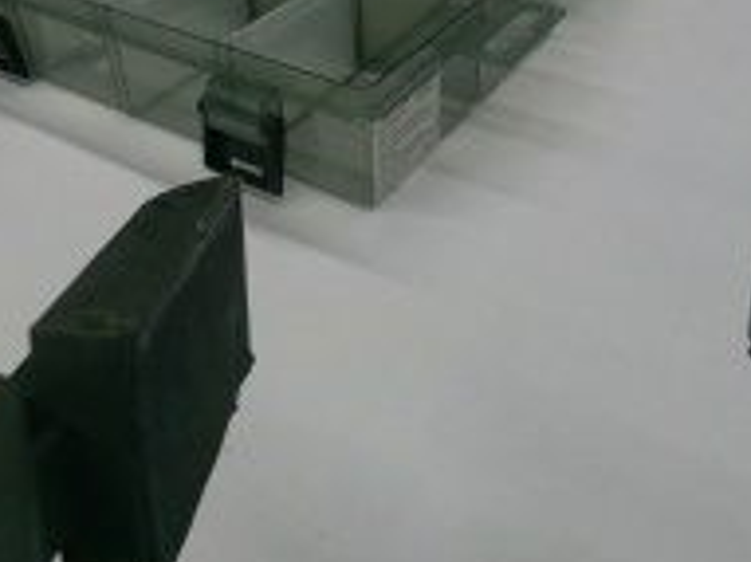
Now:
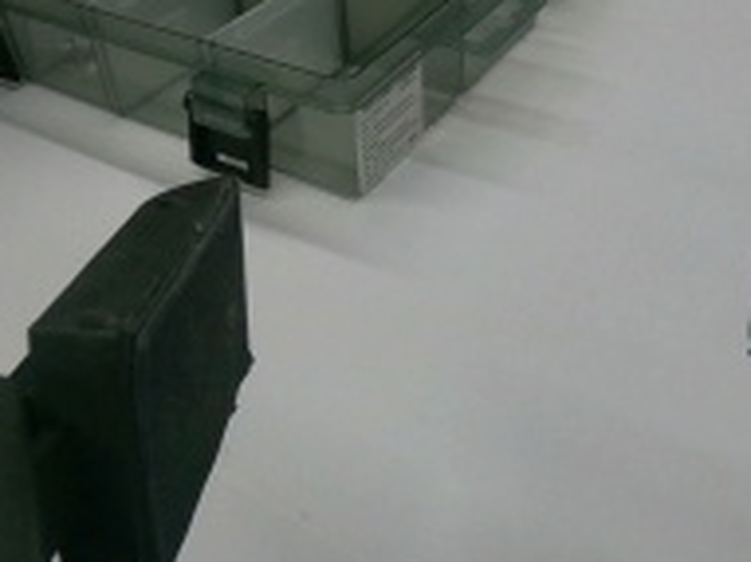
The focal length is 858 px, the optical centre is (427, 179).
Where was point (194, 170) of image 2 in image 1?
[203, 173]
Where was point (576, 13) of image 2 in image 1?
[592, 23]
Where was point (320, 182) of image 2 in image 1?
[335, 190]
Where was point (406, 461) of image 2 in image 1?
[423, 480]
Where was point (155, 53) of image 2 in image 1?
[170, 54]
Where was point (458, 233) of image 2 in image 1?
[473, 246]
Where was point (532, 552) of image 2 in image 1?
out of view
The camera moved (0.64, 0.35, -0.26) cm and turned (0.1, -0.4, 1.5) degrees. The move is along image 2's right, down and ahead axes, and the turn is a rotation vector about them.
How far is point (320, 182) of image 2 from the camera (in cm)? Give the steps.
Match in image 1: (335, 190)
Lens distortion: small
Corrected for the turn = (335, 190) rotated by (-0.1, 0.4, -1.5) degrees = (341, 194)
Parallax in x = 341 - 320 = 21 px
Pixels from centre = 341 - 427 = -86 px
Depth = (focal length * move right - pixels from centre * move ahead) / parallax = (858 * 0.64 - (-86) * (-0.26)) / 21 = (549.12 - 22.36) / 21 = 526.76 / 21 = 25.1 cm
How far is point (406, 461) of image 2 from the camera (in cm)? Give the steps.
Match in image 1: (423, 480)
Lens distortion: small
Corrected for the turn = (423, 480) rotated by (-0.1, 0.4, -1.5) degrees = (437, 482)
Parallax in x = 437 - 406 = 31 px
Pixels from centre = 437 - 427 = 10 px
Depth = (focal length * move right - pixels from centre * move ahead) / parallax = (858 * 0.64 - 10 * (-0.26)) / 31 = (549.12 - (-2.6)) / 31 = 551.72 / 31 = 17.8 cm
